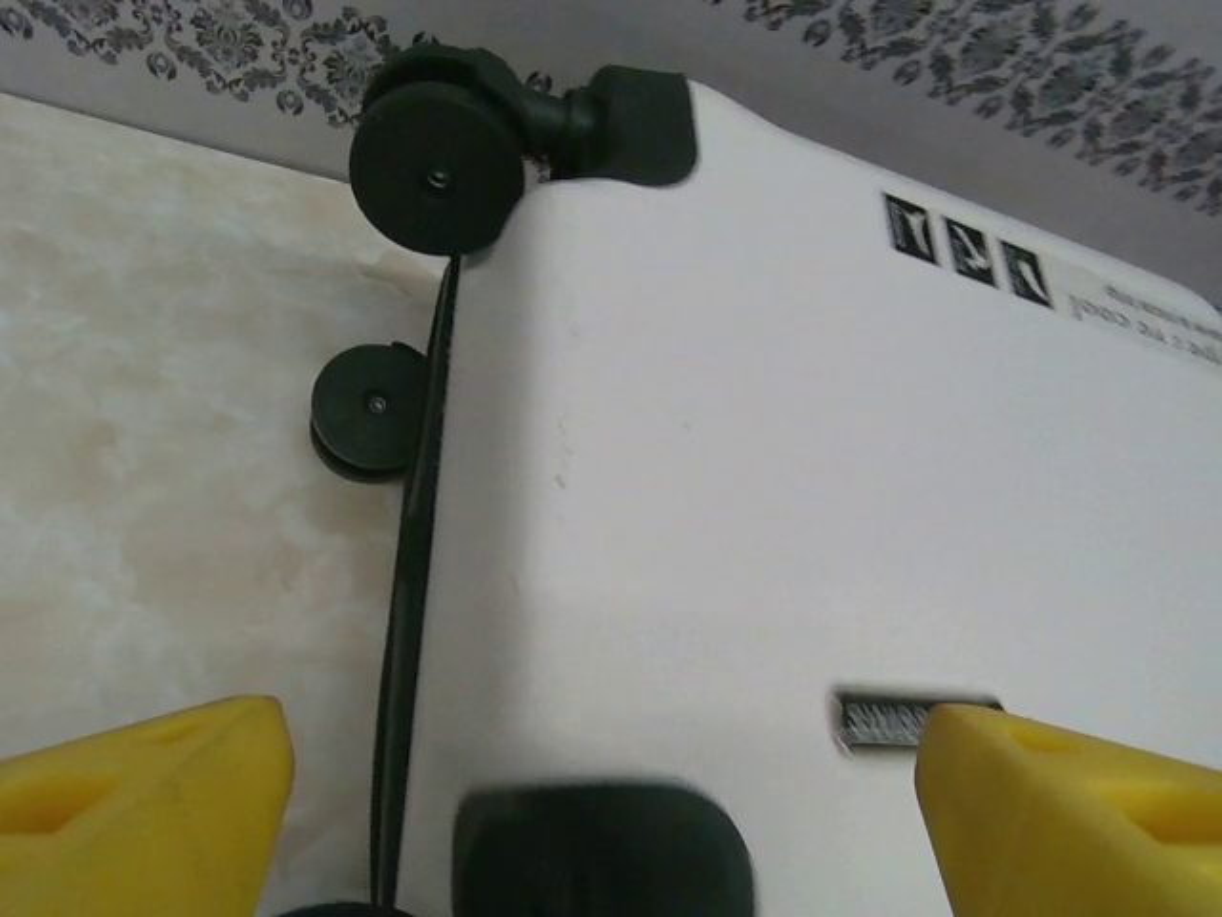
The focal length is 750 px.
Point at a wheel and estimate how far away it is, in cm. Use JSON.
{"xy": [367, 402], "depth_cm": 34.0}
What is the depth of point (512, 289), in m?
0.205
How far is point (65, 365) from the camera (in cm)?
33.5
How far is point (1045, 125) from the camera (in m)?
0.431
